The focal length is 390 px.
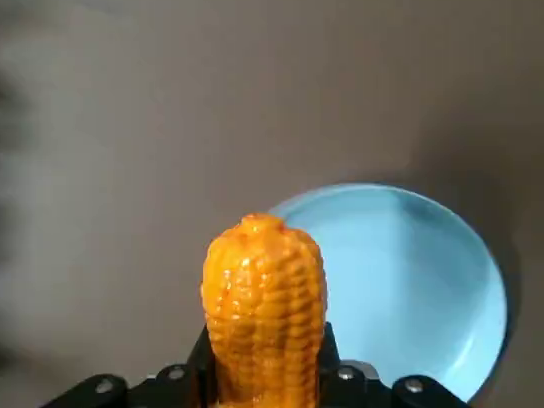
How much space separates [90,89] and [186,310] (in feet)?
0.524

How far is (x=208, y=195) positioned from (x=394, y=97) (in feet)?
0.437

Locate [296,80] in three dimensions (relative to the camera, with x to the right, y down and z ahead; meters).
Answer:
(0.015, -0.076, 0.237)

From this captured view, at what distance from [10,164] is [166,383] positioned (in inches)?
9.01

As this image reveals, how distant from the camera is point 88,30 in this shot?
24.2 centimetres

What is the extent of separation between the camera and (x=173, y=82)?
0.801ft

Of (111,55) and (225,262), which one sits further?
(111,55)

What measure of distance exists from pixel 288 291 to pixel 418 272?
16.3 cm

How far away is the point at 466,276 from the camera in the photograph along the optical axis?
243 mm

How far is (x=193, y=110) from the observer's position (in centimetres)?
24.7

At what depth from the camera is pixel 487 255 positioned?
9.01 inches

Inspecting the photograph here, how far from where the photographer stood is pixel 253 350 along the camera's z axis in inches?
4.66

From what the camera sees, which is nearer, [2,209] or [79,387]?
[79,387]

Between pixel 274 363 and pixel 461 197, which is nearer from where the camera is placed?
pixel 274 363

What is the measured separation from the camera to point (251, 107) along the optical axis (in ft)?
0.797

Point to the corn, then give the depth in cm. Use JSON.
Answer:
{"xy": [265, 300], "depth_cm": 11.4}

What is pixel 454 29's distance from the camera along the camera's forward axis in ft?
0.730

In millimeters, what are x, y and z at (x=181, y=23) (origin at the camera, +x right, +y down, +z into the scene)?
(-55, -110, 236)
